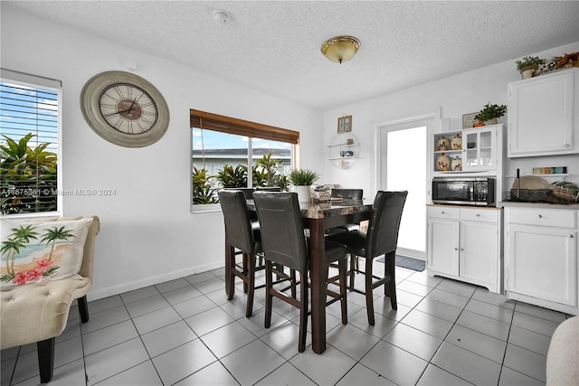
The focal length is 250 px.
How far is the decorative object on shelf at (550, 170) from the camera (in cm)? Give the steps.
Endpoints: (532, 171), (567, 170)
True span ≈ 35.8 cm
Apparent span = √((567 − 532)² + (171 − 170)²) = 35 px
Distance from the camera = focal length × true span / apparent span = 250 × 35.8 / 35 = 255.7 cm
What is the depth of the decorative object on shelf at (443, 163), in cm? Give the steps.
Endpoints: (442, 153), (442, 171)
True span ≈ 23.0 cm
Apparent span = 171 − 153 = 18 px
Distance from the camera = focal length × true span / apparent span = 250 × 23.0 / 18 = 319.4 cm
